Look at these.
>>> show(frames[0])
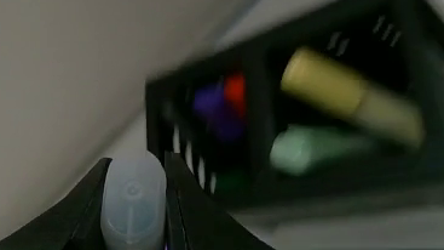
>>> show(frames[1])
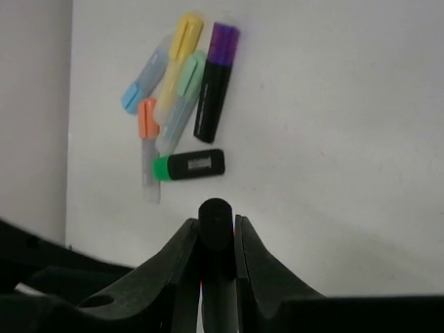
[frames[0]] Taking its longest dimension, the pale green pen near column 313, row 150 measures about 49 millimetres.
